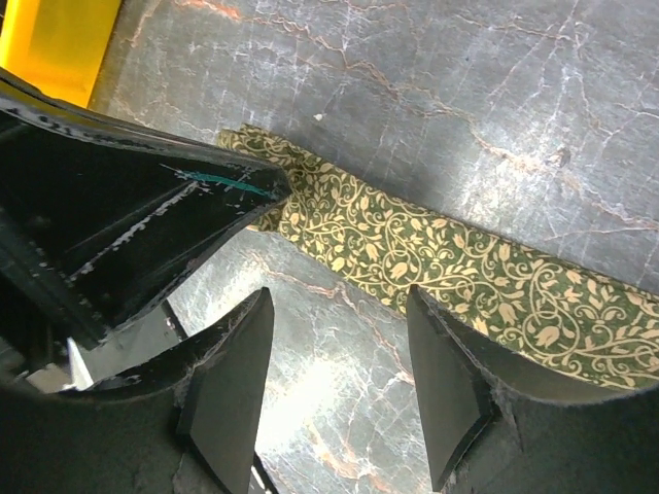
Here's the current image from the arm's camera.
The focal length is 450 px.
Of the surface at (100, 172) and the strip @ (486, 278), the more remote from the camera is the strip @ (486, 278).
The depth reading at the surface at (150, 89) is 290 mm.
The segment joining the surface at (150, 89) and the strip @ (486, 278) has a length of 245 mm.
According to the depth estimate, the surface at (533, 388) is 68 mm from the camera.
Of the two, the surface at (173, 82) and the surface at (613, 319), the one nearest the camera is the surface at (613, 319).
